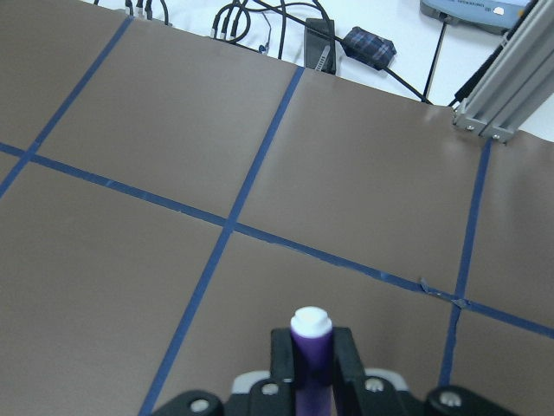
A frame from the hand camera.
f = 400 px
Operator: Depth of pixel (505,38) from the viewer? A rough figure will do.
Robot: The estimated depth of pixel (505,38) from the camera is 40 cm.
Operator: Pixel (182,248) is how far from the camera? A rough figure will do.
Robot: The range from the camera to pixel (182,248) is 40 cm.
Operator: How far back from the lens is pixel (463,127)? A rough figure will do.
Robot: The estimated depth of pixel (463,127) from the camera is 49 cm.
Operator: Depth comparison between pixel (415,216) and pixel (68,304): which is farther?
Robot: In terms of distance to the camera, between pixel (415,216) and pixel (68,304) the larger belongs to pixel (415,216).
